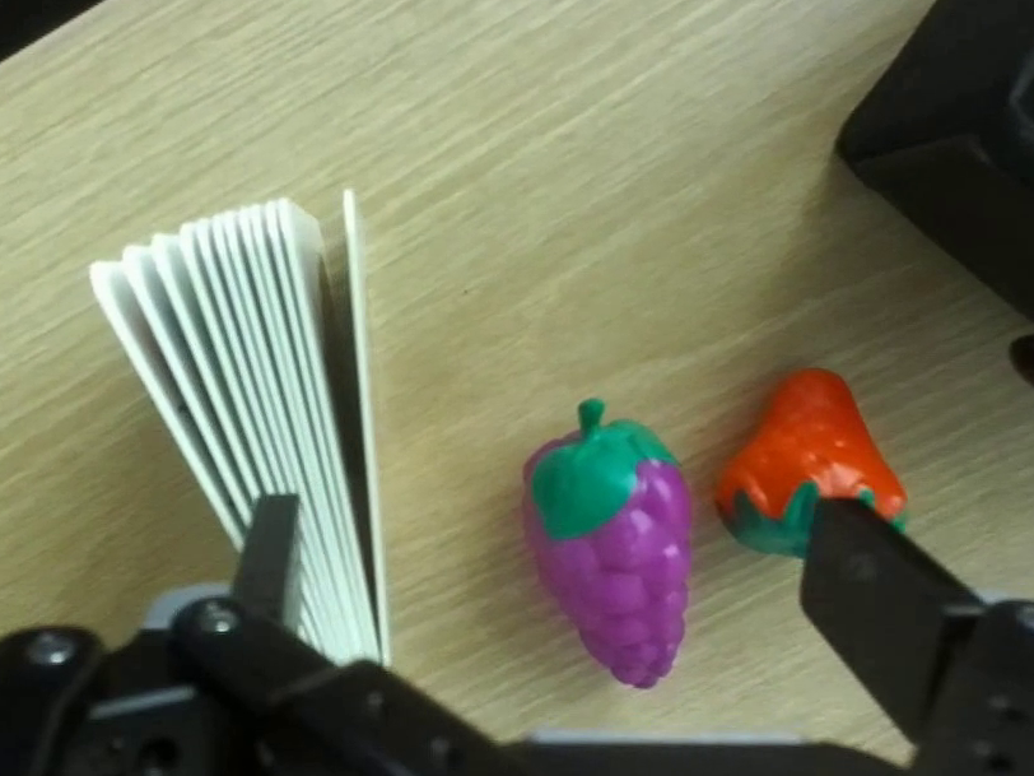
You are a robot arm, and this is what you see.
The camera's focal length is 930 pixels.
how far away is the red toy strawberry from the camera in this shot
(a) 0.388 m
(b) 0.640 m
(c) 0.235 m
(c)

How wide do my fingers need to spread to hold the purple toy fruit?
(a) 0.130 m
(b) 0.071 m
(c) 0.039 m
(c)

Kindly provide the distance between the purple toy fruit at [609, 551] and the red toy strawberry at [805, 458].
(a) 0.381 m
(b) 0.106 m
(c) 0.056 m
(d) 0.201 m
(c)

